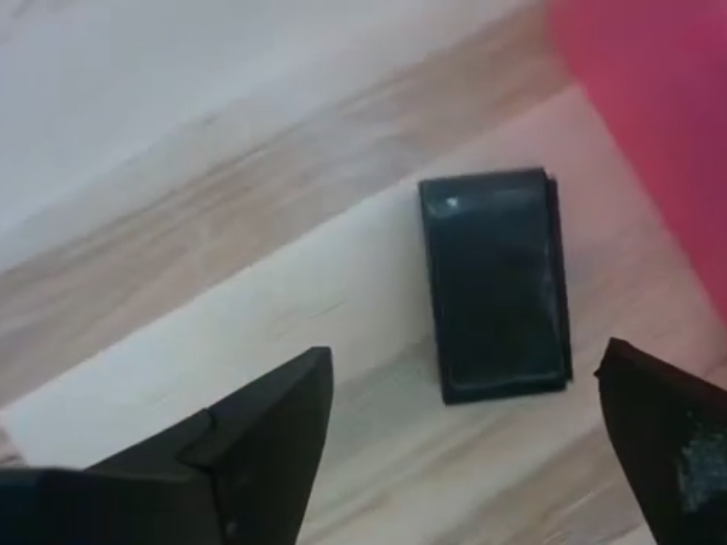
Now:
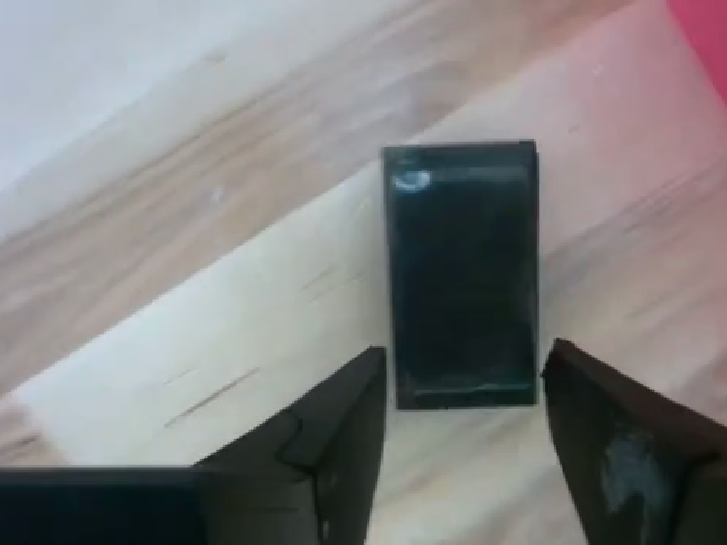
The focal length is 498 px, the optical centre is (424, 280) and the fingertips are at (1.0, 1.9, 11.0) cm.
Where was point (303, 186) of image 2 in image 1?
[284, 229]
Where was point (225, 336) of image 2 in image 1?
[209, 359]
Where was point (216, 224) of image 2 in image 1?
[204, 260]
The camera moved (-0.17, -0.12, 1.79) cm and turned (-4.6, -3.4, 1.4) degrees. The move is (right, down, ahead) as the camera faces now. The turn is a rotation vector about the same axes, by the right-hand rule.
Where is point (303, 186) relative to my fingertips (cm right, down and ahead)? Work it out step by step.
Match in image 1: (284, 229)
Lens distortion: small
With the camera's turn undone = (284, 229) rotated by (4.6, 3.4, -1.4) degrees = (312, 192)
Parallax in x = 312 - 303 = 9 px, too small to triangulate
Depth: about 12.1 cm
Right of the camera = (x - centre x) * depth / focal length = (303 - 424) * 12.1 / 498 = -2.9 cm
Down from the camera = (y - centre y) * depth / focal length = (186 - 280) * 12.1 / 498 = -2.3 cm
From the fingertips = (right, down, depth) - fingertips = (-2.9, -2.3, 12.1) - (1.0, 1.9, 11.0) = (-3.9, -4.2, 1.1) cm
Between the fingers? no
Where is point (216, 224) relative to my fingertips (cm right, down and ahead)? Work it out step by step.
Match in image 1: (204, 260)
Lens distortion: small
With the camera's turn undone = (204, 260) rotated by (4.6, 3.4, -1.4) degrees = (236, 226)
Parallax in x = 236 - 216 = 20 px
Pixels from centre = 236 - 424 = -188 px
Depth = (focal length * move right - pixels from centre * move ahead) / parallax = (498 * (-0.17) - (-188) * 1.79) / 20 = (-84.66 - (-336.52)) / 20 = 251.86 / 20 = 12.6 cm
Right of the camera = (x - centre x) * depth / focal length = (216 - 424) * 12.6 / 498 = -5.3 cm
Down from the camera = (y - centre y) * depth / focal length = (224 - 280) * 12.6 / 498 = -1.4 cm
From the fingertips = (right, down, depth) - fingertips = (-5.3, -1.4, 12.6) - (1.0, 1.9, 11.0) = (-6.3, -3.3, 1.6) cm
Between the fingers? no
